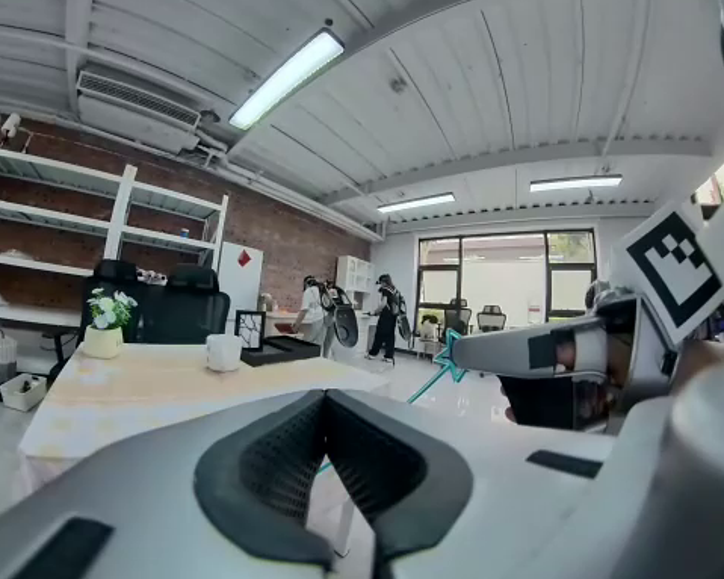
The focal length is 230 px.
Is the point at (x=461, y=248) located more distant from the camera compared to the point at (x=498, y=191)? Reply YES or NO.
YES

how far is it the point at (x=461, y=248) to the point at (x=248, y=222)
3.94 m

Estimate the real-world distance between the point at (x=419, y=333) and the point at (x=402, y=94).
4.04 m

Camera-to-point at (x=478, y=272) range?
4.33 m

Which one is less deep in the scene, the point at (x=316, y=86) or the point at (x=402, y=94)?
the point at (x=316, y=86)

